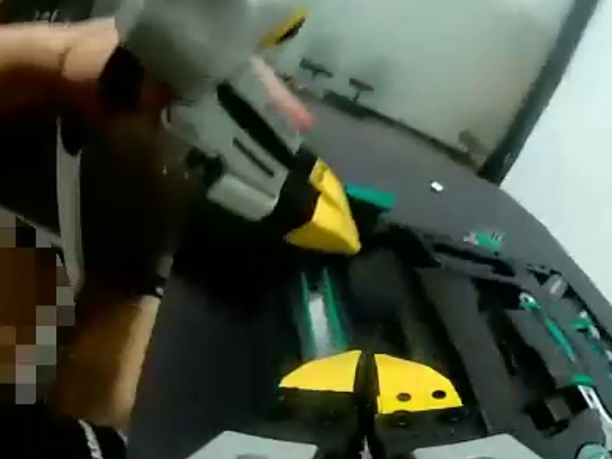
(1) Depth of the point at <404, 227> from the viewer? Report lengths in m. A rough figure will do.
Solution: 0.25 meters.
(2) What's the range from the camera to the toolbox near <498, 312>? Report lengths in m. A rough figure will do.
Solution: 0.22 meters.
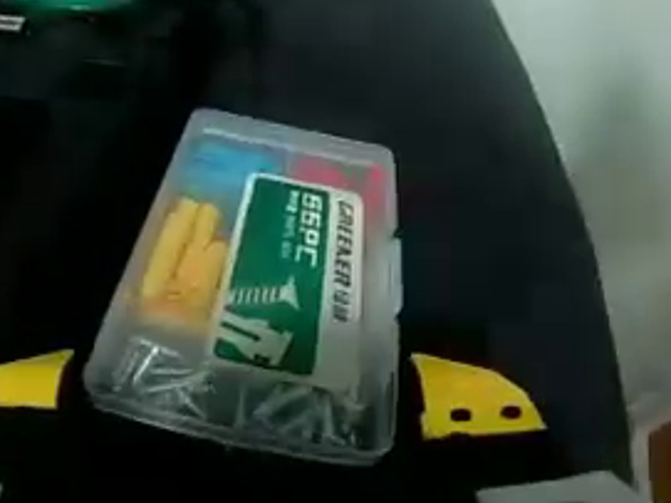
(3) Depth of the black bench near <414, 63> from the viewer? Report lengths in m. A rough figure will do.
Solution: 0.26 meters.
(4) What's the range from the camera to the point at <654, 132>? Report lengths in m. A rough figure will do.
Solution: 0.58 meters.
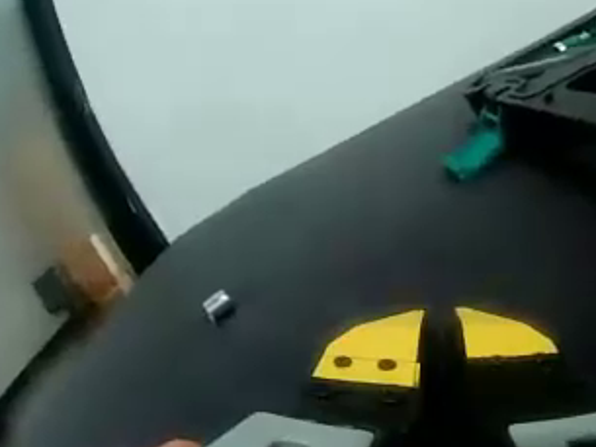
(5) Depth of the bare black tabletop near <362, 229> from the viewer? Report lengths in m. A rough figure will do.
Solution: 0.25 meters.
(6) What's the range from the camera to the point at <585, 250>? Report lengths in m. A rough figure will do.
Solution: 0.11 meters.
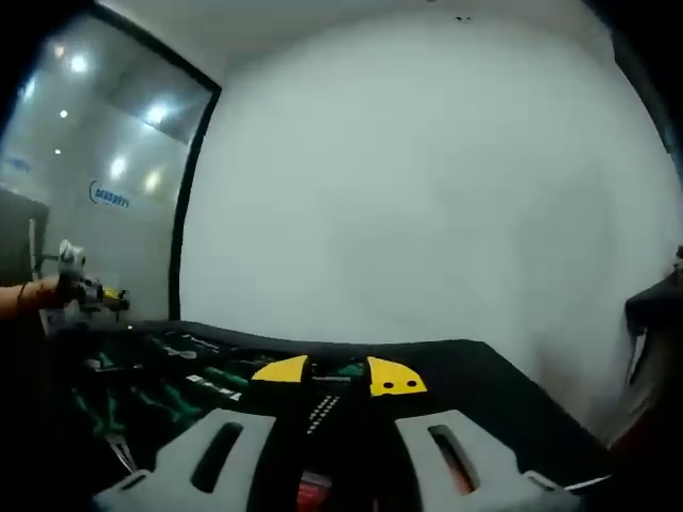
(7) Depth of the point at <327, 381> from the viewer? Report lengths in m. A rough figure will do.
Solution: 0.25 meters.
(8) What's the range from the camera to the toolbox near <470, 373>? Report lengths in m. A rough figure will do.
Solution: 0.26 meters.
